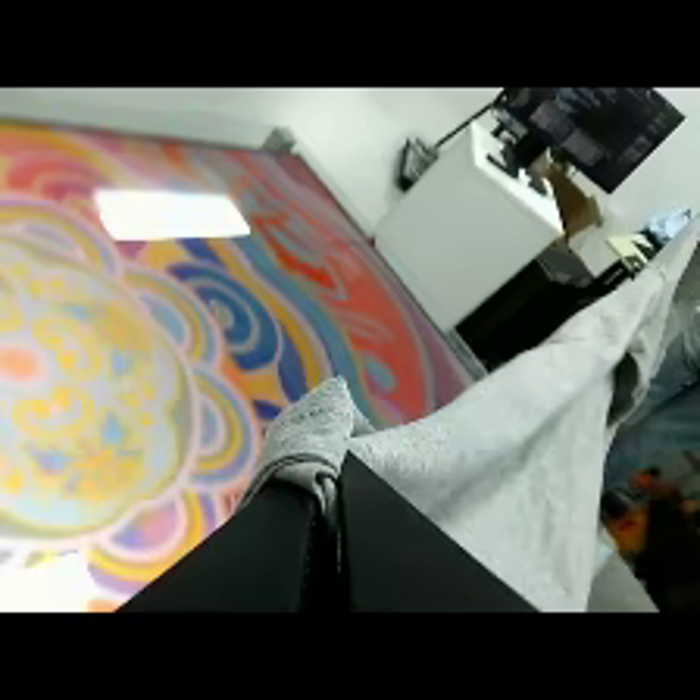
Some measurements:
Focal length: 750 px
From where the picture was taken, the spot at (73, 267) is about 87 cm away.
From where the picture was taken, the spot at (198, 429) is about 82 cm away.
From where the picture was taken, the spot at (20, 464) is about 66 cm away.
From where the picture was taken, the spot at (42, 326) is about 78 cm away.
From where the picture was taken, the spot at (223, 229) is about 111 cm away.
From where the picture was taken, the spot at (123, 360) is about 82 cm away.
